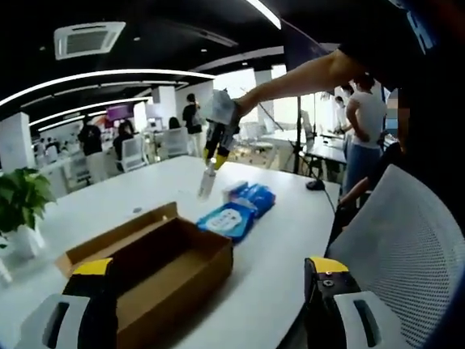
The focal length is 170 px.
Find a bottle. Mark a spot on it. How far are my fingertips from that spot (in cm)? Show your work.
Where the fingertips would meet: pixel (208, 250), depth: about 12.4 cm
Bottle: pixel (208, 177), depth: about 45.6 cm
Ahead = object depth - fingertip depth = 45.6 - 12.4 = 33.2 cm
Right of the fingertips: about -0.5 cm
Down from the fingertips: about -6.9 cm
Total distance = sqrt(ahead^2 + right^2 + down^2) = sqrt(33.2^2 + (-0.5)^2 + (-6.9)^2) = 33.9 cm
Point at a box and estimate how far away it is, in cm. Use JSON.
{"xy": [174, 263], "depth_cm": 35.9}
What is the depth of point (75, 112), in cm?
444.8
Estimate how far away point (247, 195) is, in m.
0.540
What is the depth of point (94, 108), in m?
5.015
